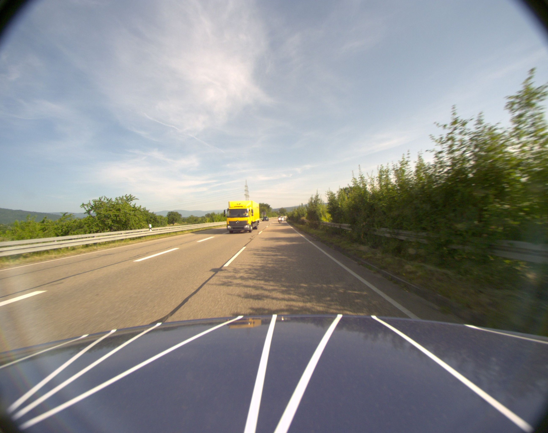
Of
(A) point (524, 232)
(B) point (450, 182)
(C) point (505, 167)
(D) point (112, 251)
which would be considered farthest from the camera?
(D) point (112, 251)

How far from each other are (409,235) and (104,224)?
34974 millimetres

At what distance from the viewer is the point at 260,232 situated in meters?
21.1

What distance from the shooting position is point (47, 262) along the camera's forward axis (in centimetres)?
825

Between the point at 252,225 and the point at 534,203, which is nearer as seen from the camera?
the point at 534,203

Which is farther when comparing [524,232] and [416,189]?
[416,189]

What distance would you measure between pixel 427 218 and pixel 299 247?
6.45 metres

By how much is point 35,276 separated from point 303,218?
2412 cm

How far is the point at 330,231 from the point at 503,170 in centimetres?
1025

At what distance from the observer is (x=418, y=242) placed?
202 inches

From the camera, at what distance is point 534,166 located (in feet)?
9.22

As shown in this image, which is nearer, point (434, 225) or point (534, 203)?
point (534, 203)

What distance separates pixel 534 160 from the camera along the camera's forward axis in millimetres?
2802

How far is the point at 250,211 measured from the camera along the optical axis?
64.9ft

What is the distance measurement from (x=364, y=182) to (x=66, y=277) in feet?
34.2

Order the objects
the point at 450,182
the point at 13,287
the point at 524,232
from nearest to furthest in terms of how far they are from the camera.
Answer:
the point at 524,232
the point at 450,182
the point at 13,287

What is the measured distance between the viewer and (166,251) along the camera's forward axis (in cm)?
1039

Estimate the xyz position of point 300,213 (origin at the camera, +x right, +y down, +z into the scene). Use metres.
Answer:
(4.14, -0.93, 31.28)

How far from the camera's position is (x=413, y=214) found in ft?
16.9

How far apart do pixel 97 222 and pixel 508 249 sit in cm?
3541

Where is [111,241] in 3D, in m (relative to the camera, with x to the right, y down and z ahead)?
(-10.16, 1.43, 11.94)

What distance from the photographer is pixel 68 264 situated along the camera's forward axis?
7.95m

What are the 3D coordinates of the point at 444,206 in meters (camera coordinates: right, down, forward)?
(3.61, -0.27, 4.12)
